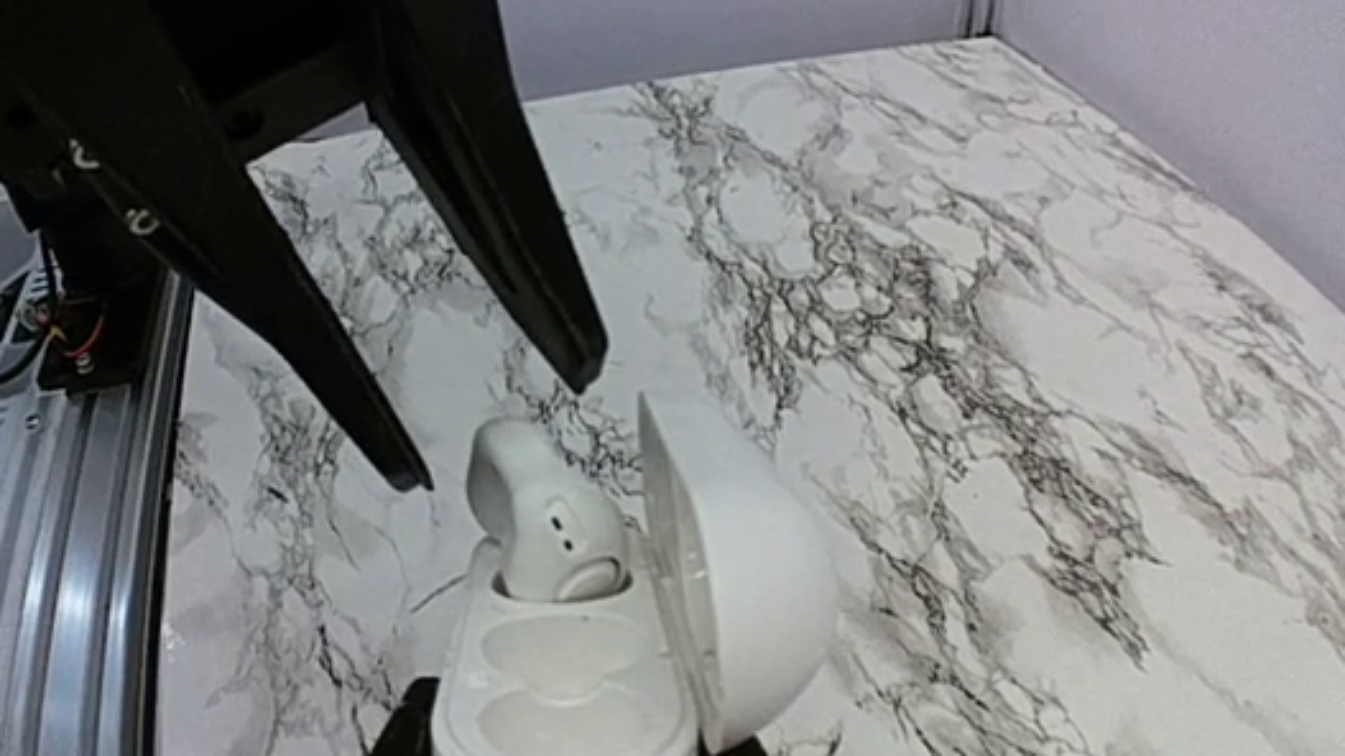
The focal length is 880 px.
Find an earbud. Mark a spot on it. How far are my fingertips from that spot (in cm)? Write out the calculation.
Where the fingertips would meet: at (566, 715), depth ≈ 9.4 cm
Earbud: at (555, 524), depth ≈ 9.6 cm
Forward = object depth − fingertip depth = 9.6 − 9.4 = 0.2 cm
Right of the fingertips ≈ -0.1 cm
Down from the fingertips ≈ -2.3 cm
Total distance = √(forward² + right² + down²) = √(0.2² + (-0.1)² + (-2.3)²) = 2.3 cm
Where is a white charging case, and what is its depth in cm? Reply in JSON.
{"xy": [575, 708], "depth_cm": 6.9}
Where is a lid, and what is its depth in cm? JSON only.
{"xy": [741, 555], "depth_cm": 6.7}
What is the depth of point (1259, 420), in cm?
36.4
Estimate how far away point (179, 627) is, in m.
0.33
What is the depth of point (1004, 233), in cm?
50.8
